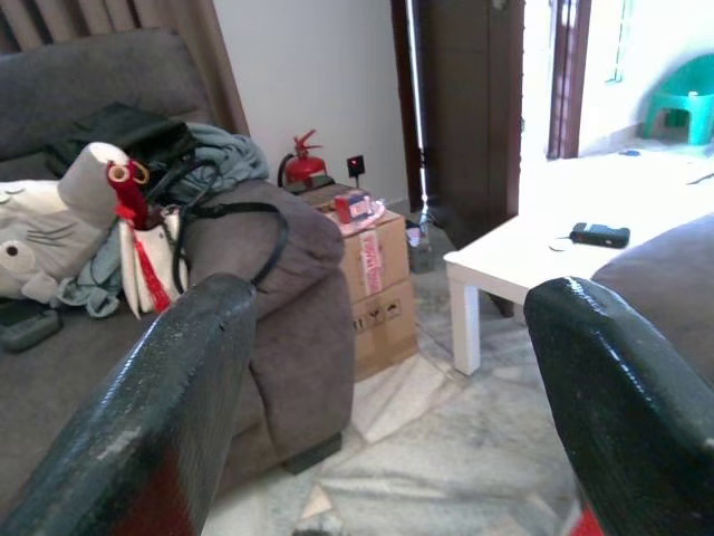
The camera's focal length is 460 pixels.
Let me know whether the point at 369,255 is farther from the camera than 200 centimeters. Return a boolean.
False

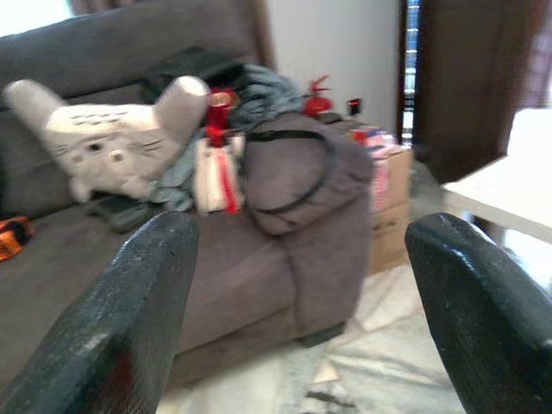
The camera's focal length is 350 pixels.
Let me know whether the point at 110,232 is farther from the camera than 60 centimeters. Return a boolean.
True

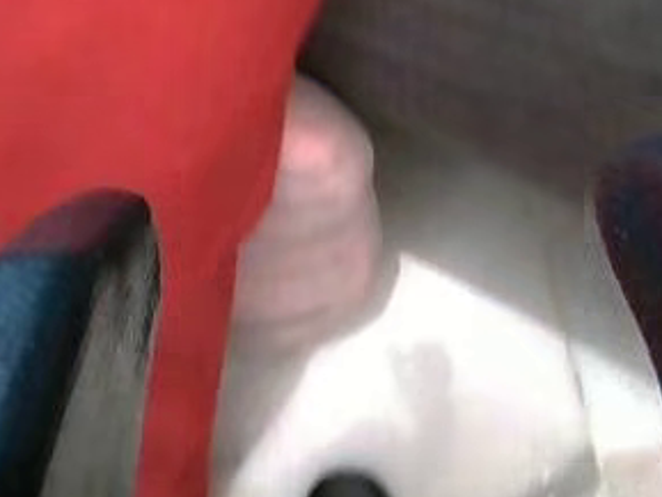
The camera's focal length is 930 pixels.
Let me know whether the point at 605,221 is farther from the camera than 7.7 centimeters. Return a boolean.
True

